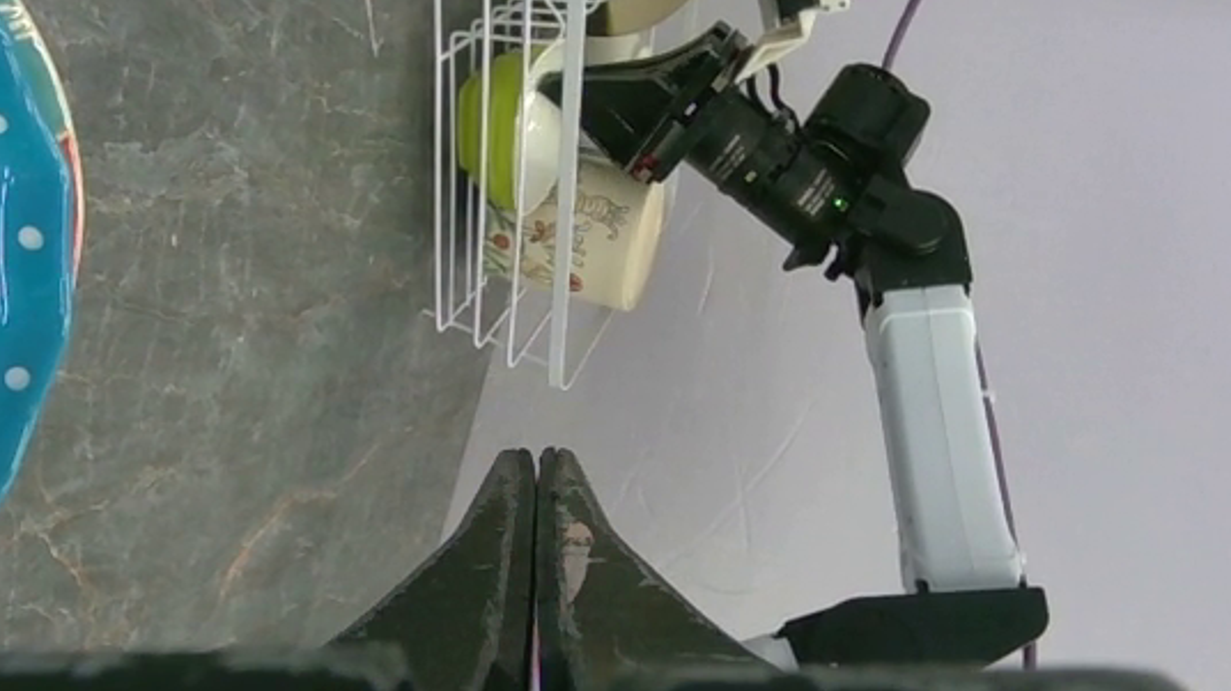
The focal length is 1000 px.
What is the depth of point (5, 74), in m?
0.28
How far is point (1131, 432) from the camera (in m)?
0.78
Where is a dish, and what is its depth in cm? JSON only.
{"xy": [522, 111], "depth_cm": 57.7}
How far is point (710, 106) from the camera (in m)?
0.60
